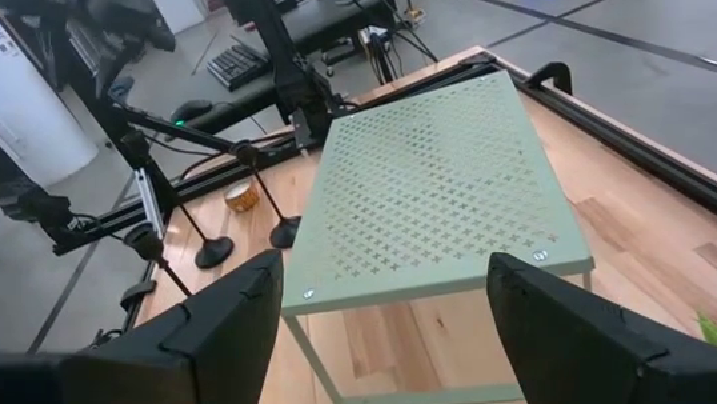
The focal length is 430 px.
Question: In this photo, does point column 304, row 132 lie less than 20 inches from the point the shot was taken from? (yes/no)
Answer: no

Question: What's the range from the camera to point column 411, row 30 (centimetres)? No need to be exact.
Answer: 427

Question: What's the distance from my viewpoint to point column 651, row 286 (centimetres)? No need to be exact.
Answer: 41

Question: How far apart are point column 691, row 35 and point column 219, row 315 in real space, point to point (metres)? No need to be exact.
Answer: 3.24

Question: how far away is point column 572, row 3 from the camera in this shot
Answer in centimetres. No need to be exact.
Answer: 346

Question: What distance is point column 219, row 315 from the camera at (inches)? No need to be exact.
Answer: 3

